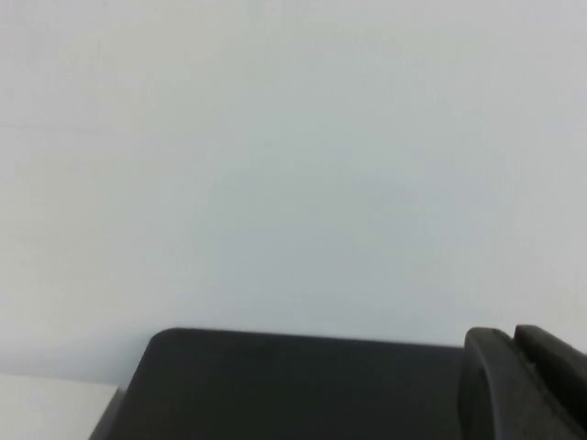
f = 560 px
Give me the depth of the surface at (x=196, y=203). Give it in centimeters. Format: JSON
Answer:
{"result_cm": 57.9}
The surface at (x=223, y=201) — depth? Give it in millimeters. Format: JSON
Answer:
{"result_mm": 580}
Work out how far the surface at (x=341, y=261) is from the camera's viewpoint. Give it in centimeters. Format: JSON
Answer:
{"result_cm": 61.6}
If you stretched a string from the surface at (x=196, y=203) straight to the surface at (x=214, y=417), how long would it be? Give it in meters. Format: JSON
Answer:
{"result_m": 0.211}
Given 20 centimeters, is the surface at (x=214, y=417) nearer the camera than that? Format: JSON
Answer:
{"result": false}
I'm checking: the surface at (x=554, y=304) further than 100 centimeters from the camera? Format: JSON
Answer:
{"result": false}
